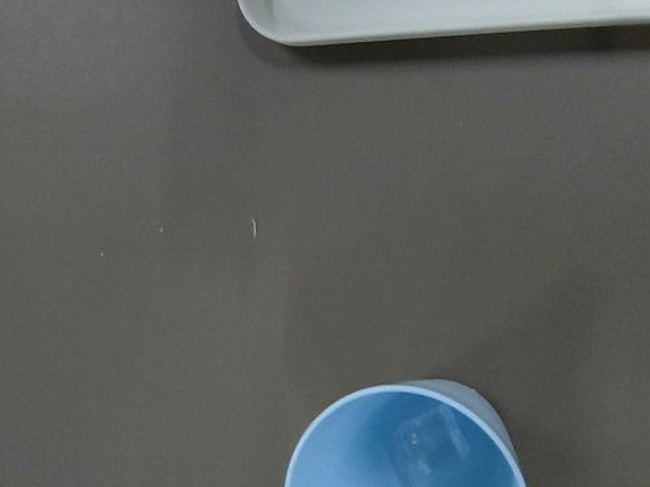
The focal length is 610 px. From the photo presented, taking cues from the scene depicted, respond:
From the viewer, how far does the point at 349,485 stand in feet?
0.760

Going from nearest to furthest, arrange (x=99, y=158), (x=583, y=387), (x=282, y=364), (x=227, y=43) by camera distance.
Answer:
(x=583, y=387) → (x=282, y=364) → (x=227, y=43) → (x=99, y=158)

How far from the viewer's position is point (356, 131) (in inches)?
11.27

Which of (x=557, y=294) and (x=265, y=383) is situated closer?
(x=557, y=294)

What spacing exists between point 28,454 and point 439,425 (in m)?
0.225

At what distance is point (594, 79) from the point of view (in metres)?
0.252

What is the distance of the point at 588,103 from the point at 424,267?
100 mm

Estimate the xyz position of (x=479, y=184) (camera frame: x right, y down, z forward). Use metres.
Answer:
(0.069, -0.026, 0.265)

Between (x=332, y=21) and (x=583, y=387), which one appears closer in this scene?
(x=583, y=387)

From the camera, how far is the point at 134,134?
1.076ft

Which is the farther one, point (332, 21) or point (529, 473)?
point (332, 21)

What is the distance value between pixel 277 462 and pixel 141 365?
0.285ft

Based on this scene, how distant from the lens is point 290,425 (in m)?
0.288

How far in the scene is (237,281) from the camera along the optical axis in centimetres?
30.2

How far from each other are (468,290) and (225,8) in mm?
190

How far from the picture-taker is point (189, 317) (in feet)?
1.016

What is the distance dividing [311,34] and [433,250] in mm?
117

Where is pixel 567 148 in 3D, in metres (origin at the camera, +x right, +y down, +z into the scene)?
(0.104, -0.040, 0.254)

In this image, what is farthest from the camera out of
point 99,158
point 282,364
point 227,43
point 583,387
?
point 99,158

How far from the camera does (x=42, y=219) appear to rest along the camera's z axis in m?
0.344

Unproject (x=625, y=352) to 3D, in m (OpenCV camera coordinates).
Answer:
(0.122, 0.044, 0.242)

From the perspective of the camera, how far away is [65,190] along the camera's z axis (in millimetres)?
341

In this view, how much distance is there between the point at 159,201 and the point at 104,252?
0.042 m
